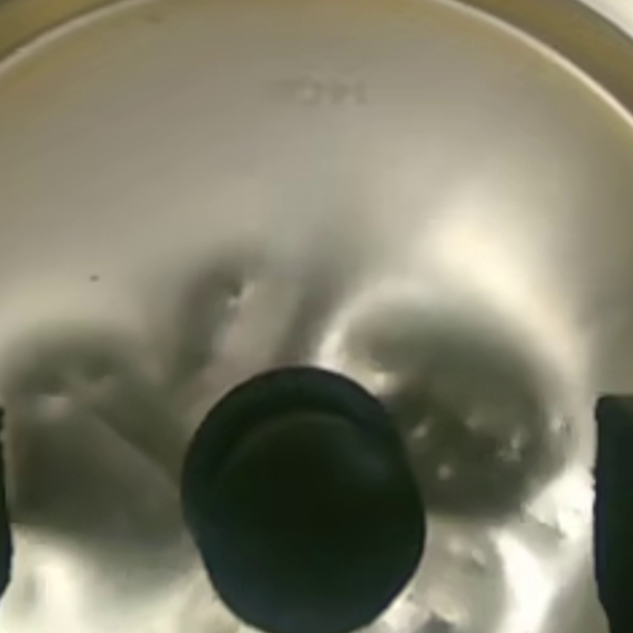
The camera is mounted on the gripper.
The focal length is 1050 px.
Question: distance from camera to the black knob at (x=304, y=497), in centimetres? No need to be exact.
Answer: 11

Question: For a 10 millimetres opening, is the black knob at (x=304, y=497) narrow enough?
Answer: No.

